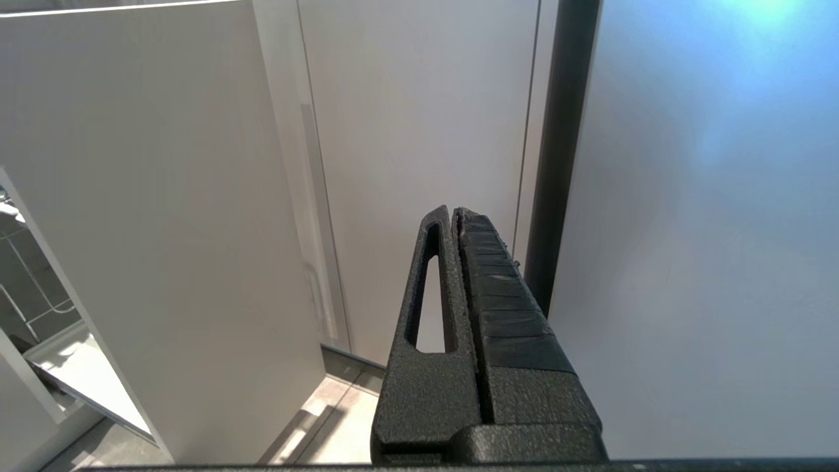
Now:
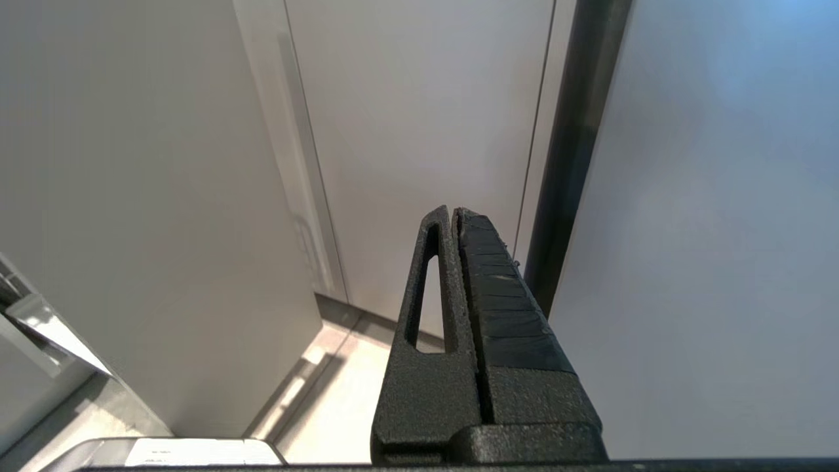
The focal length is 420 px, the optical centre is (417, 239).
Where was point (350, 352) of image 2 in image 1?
[351, 404]
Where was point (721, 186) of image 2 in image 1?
[679, 223]
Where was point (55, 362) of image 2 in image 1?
[62, 408]
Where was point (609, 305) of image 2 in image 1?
[596, 340]
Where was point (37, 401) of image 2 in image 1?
[38, 448]
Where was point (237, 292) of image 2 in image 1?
[250, 331]
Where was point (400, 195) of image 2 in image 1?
[403, 244]
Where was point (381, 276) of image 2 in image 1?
[384, 324]
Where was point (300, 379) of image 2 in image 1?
[301, 431]
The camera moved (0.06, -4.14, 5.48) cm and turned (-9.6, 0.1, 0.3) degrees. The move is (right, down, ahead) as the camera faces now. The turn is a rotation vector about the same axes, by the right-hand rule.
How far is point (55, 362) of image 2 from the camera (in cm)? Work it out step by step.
Same point in image 1: (62, 408)
Lens distortion: small
Corrected for the turn = (62, 408) rotated by (9.6, -0.1, -0.3) degrees = (79, 333)
Disparity in y = 333 - 362 = -29 px
Pixels from centre = 333 - 239 = 94 px
Depth = (focal length * move down - pixels from centre * move ahead) / disparity = (420 * (-4.14) - 94 * 5.48) / (-29) = (-1738.8 - 515.12) / (-29) = -2253.92 / (-29) = 77.7 cm
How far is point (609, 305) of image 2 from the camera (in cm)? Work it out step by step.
Same point in image 1: (596, 340)
Lens distortion: small
Corrected for the turn = (596, 340) rotated by (9.6, -0.1, -0.3) degrees = (591, 267)
Disparity in y = 267 - 305 = -38 px
Pixels from centre = 267 - 239 = 28 px
Depth = (focal length * move down - pixels from centre * move ahead) / disparity = (420 * (-4.14) - 28 * 5.48) / (-38) = (-1738.8 - 153.44) / (-38) = -1892.24 / (-38) = 49.8 cm
